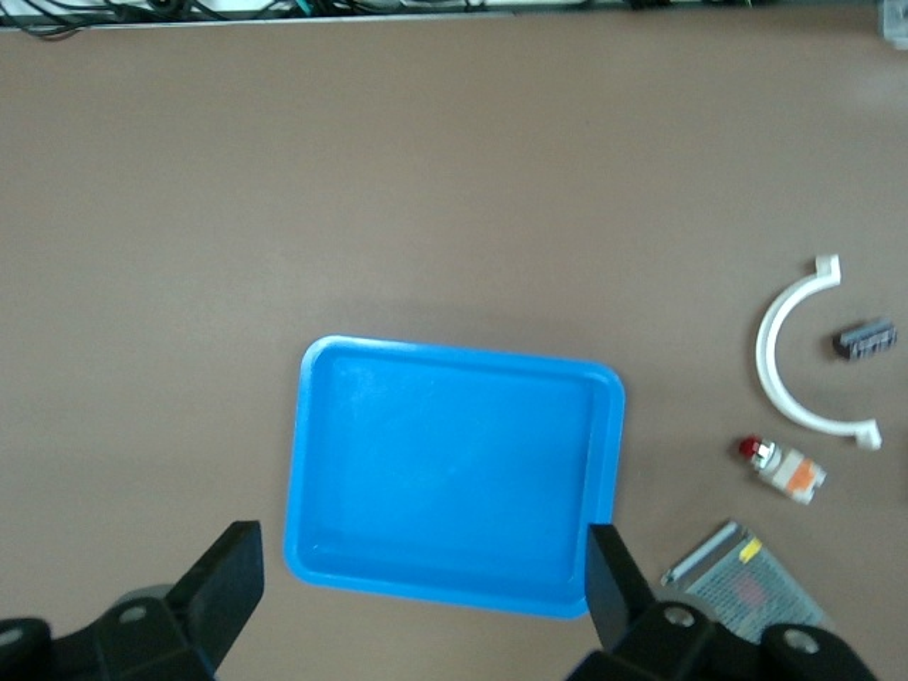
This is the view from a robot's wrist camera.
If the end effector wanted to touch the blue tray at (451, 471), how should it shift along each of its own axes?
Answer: 0.002 metres to the right, 0.109 metres down, 0.418 metres forward.
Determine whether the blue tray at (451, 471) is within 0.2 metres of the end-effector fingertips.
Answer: No.
